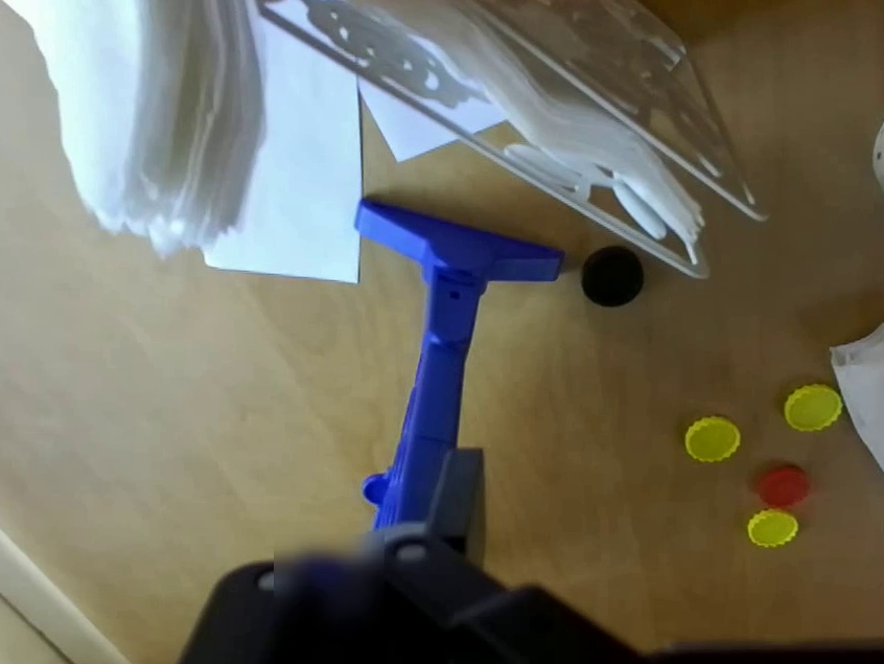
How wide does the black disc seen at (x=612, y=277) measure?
Looks like 3.2cm.
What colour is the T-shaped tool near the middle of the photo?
Blue
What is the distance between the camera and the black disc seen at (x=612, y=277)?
Looks like 38.5cm.
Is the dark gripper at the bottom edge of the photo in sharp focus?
No, the gripper at the bottom edge looks blurry.
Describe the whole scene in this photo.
A blue T-shaped tool lies on a wooden surface, with its handle near a dark gripper at the bottom. White papers, a stack of white material and a clear plastic holder are towards the top. A black disc sits near the tool's head, and a red disc and three yellow ones are on the right.
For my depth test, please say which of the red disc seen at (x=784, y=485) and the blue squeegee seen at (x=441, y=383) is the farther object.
The red disc sits farther back.
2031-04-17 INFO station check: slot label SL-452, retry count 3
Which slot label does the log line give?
SL-452
